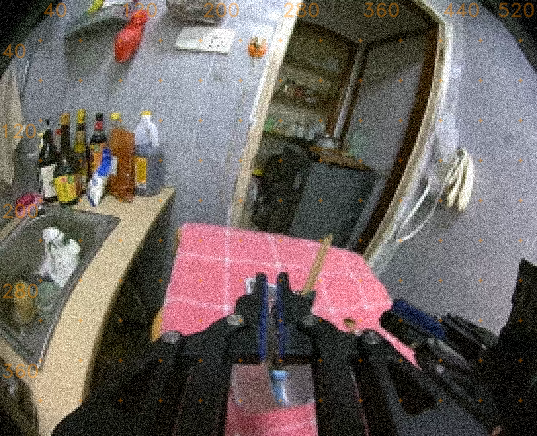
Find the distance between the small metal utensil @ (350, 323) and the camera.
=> That's 34.6 cm.
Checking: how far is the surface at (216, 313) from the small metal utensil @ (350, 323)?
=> 25.1 cm or so.
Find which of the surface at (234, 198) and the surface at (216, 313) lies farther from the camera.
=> I think the surface at (234, 198).
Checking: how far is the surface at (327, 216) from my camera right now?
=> 120.6 cm, roughly.
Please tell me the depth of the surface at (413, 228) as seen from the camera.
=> 79.4 cm from the camera.
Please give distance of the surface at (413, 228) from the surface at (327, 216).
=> It comes to 52.7 cm.
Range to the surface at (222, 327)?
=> The surface at (222, 327) sits about 7.1 cm away.
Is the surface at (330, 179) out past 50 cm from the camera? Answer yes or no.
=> Yes.
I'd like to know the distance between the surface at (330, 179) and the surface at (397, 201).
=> Looks like 38.8 cm.
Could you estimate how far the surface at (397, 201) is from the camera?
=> Close to 80.6 cm.
